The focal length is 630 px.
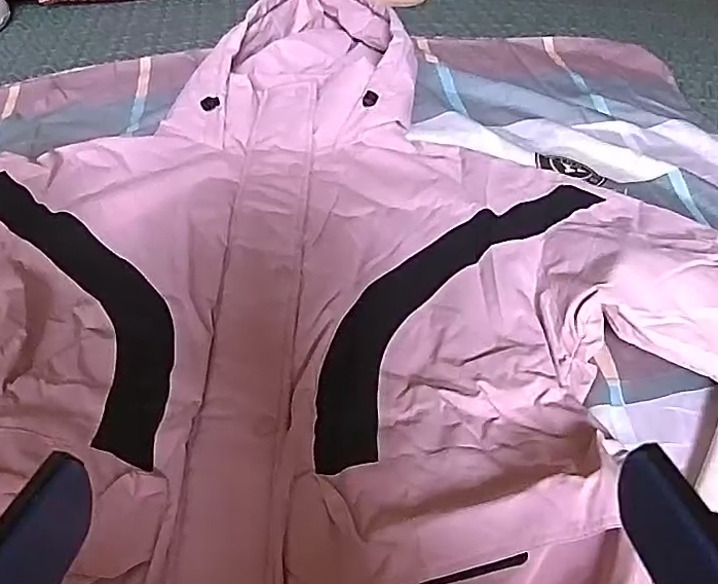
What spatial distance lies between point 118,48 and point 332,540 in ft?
2.75

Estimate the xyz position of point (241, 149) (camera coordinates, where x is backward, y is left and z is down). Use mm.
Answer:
(-620, 118, -143)

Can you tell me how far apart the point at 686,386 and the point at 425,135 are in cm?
38.2

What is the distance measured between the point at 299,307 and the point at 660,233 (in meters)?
0.34

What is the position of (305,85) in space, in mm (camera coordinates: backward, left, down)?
(-647, 57, -219)

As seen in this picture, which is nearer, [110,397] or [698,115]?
[110,397]

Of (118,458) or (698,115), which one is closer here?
(118,458)

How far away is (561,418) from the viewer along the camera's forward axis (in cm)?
38.7

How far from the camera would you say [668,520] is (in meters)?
0.09

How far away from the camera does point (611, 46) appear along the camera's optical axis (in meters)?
0.90

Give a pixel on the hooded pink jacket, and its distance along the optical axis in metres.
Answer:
[265,343], 0.460 metres

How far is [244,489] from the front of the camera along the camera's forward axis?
1.202 feet

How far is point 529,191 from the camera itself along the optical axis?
0.59 metres

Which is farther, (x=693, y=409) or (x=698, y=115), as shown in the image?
(x=698, y=115)

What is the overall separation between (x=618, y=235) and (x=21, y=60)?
91.3 cm

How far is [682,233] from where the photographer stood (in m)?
0.54

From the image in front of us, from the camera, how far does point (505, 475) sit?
0.34 meters

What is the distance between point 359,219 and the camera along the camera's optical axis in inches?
22.27
